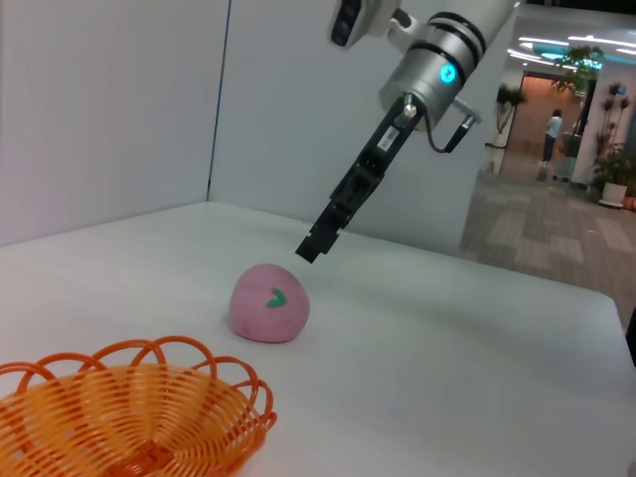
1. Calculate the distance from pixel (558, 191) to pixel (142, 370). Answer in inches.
~137.2 inches.
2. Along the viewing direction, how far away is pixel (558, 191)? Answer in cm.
~345.4 centimetres.
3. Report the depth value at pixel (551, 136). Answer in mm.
~3410 millimetres.
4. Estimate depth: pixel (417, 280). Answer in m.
~0.651 metres.
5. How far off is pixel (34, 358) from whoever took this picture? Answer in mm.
~381 millimetres.
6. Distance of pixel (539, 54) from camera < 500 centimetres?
Yes.
